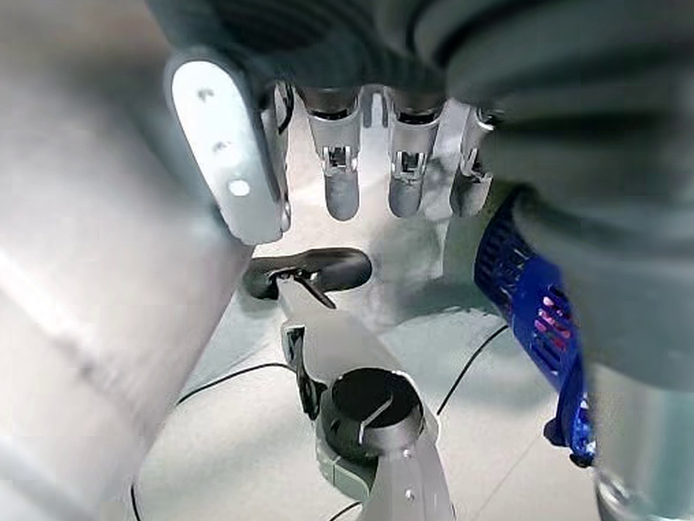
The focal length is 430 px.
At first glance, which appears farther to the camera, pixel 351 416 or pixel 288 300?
pixel 288 300

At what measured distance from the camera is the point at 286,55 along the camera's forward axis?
0.076 meters

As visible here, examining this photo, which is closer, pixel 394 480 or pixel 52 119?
pixel 52 119

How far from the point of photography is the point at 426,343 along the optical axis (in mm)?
795

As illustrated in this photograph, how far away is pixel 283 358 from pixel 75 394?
686 mm

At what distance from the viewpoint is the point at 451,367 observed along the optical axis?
828 mm

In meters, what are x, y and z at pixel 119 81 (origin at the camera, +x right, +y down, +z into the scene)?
(-0.056, -0.043, 0.115)

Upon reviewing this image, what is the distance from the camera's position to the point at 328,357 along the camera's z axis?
0.420m

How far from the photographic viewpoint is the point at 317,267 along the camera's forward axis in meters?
0.625

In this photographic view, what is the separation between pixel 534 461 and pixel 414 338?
56.4 cm

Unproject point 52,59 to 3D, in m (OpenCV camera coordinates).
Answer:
(-0.068, -0.046, 0.110)

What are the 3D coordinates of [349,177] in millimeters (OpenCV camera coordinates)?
(1, -35, 187)

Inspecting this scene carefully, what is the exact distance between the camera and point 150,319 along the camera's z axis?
10.5 cm

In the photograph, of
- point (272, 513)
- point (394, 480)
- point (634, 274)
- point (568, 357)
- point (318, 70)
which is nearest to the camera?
point (634, 274)

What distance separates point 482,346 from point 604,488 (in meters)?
0.778

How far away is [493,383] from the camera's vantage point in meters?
0.870

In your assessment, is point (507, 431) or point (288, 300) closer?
point (288, 300)

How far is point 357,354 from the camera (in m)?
0.419

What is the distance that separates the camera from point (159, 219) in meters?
0.109

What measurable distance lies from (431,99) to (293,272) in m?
0.518

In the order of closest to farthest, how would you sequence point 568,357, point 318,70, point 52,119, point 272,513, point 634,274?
1. point 634,274
2. point 318,70
3. point 52,119
4. point 568,357
5. point 272,513

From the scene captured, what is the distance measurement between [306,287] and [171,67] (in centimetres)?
52.1

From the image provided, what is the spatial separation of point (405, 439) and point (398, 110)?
0.266m
